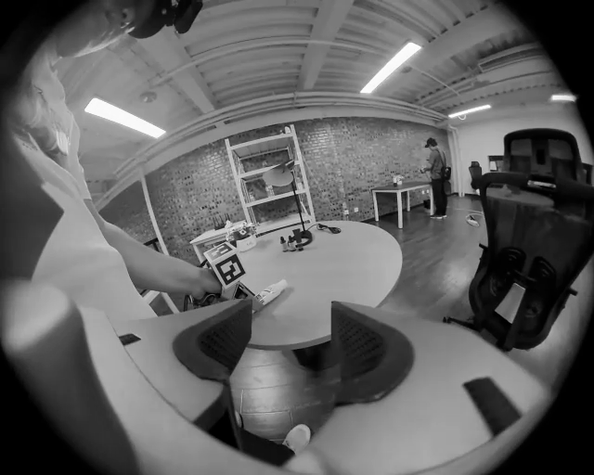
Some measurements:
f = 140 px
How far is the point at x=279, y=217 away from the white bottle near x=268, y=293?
241 cm
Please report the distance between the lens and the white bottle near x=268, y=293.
39 cm
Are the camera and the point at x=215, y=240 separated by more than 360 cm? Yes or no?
no
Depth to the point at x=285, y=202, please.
269 cm
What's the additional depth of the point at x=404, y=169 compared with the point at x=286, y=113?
60 cm
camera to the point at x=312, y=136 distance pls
245 cm
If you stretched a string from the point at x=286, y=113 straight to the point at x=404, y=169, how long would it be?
312 cm
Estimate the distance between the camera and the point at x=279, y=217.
274 cm
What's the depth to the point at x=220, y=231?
204 cm
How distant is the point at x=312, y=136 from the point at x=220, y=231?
244 cm
